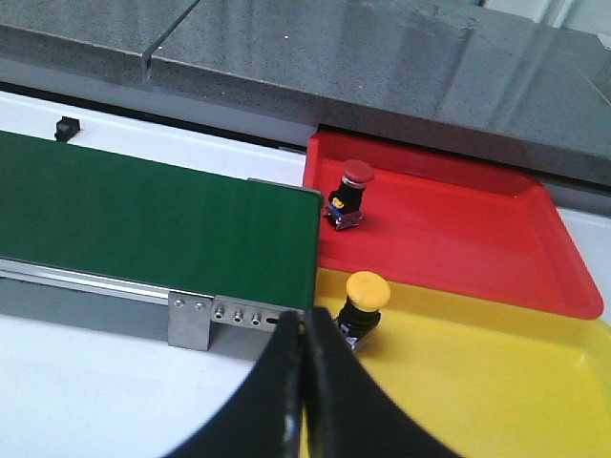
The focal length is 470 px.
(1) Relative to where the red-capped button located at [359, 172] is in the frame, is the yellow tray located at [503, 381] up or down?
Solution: Down
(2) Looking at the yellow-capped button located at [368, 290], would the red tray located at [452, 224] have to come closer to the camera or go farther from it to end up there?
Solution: Closer
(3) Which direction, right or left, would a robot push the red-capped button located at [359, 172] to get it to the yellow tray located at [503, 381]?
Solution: Right
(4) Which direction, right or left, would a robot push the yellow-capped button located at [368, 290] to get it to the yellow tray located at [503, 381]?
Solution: Right
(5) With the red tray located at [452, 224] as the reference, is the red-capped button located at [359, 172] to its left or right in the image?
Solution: Left
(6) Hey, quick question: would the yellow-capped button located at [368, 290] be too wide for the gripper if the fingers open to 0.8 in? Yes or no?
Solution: Yes
